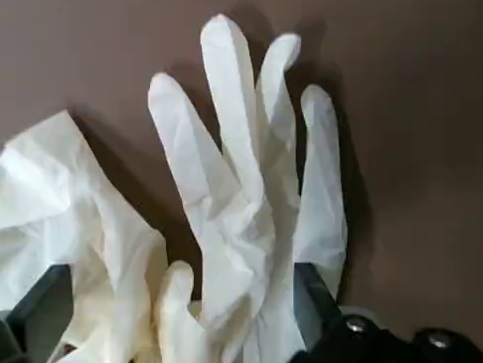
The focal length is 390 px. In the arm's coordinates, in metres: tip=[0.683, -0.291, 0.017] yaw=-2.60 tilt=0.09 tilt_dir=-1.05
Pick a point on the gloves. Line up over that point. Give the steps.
Gloves: at (216, 232)
Spot straight below the gripper: (185, 267)
Offset right in the picture: about 0.012 m
Offset up in the picture: about 0.017 m
Picture right, in the arm's axes = (cos(yaw), sin(yaw)) = (cos(-2.60), sin(-2.60)) = (-0.857, -0.516)
Picture up, in the arm's axes = (-sin(yaw), cos(yaw)) = (0.516, -0.857)
Move = offset right * picture right + offset up * picture up = 0.012 * (-0.857, -0.516) + 0.017 * (0.516, -0.857) = (-0.002, -0.021) m
New position = tip + move = (0.683, -0.291) + (-0.002, -0.021) = (0.681, -0.312) m
Distance to move = sqrt((-0.002)^2 + (-0.021)^2) = 0.021 m
Lined up already (within 0.02 m)? 0.021 >= 0.02, so no
